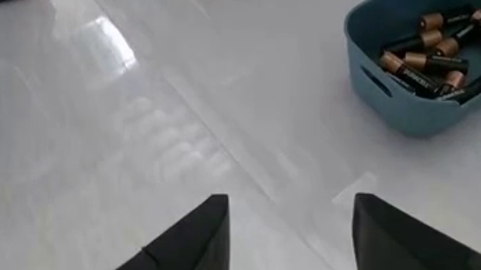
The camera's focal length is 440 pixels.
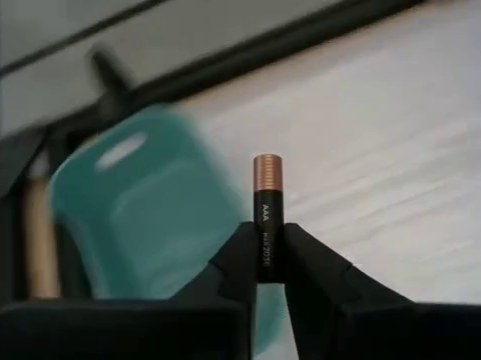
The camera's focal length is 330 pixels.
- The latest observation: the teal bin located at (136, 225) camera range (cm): 24.6
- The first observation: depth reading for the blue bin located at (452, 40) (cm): 34.9
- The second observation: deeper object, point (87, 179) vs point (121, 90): point (121, 90)
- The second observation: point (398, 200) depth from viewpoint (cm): 21.8
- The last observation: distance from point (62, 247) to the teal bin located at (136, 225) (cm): 5.5
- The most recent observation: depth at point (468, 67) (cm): 24.1
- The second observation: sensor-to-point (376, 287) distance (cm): 6.5
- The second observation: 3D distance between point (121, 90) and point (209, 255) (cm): 16.0
